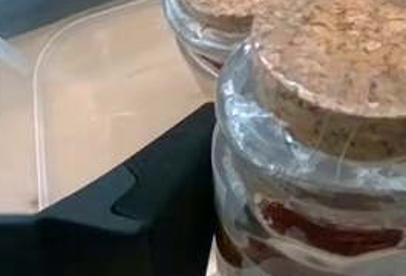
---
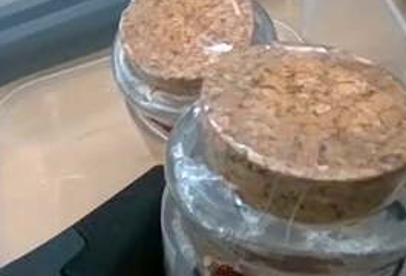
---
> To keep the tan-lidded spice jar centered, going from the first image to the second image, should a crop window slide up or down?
down
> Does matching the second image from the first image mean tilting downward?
no
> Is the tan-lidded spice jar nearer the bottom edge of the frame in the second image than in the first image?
yes
